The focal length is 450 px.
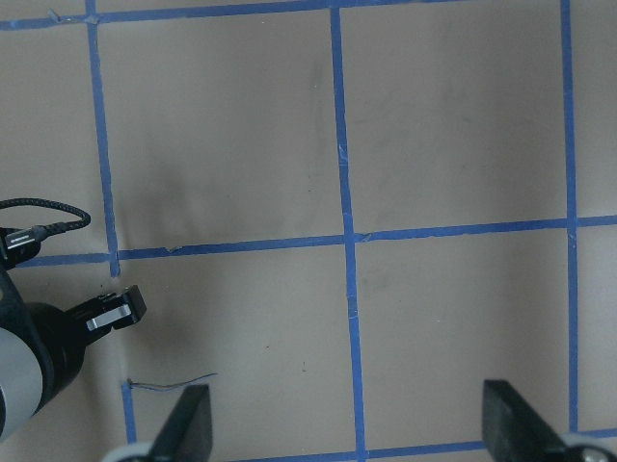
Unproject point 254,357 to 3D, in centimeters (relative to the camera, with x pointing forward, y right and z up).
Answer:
(48.1, -6.0, -13.6)

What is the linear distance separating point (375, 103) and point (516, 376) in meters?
0.33

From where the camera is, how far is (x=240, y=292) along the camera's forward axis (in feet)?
1.55

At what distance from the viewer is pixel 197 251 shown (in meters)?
0.47

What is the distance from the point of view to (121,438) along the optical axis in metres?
0.48

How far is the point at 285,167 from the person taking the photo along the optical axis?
464mm

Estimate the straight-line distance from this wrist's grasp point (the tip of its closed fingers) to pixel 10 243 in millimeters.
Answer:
281

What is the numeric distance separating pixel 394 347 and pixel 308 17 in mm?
355

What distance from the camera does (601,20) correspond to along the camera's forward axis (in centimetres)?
46.0

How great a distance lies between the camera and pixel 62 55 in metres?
0.45

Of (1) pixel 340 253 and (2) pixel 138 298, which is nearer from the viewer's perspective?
(2) pixel 138 298

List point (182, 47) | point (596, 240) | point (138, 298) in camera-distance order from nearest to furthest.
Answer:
1. point (138, 298)
2. point (182, 47)
3. point (596, 240)

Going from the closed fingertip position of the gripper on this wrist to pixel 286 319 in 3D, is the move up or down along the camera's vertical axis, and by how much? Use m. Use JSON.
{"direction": "down", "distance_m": 0.036}

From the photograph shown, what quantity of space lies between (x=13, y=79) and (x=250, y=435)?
0.44 m

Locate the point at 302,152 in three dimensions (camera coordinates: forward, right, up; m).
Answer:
(0.463, -0.009, 0.081)

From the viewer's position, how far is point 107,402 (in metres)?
0.48

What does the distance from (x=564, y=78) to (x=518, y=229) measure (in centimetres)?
16.4

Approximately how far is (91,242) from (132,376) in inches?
5.90

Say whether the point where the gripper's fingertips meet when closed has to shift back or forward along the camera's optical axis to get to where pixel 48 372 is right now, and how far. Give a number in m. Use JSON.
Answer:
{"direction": "forward", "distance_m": 0.139}

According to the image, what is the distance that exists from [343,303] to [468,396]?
17.3 centimetres

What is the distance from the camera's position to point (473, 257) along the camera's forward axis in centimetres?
47.8

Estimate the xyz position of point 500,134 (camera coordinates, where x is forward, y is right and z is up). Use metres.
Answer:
(0.467, 0.198, 0.101)

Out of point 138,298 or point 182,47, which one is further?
point 182,47

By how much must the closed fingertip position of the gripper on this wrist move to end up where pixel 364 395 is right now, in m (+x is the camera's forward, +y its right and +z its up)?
(0.328, 0.047, -0.121)

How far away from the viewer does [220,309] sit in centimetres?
47.5

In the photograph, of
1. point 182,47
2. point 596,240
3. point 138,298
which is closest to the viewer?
point 138,298
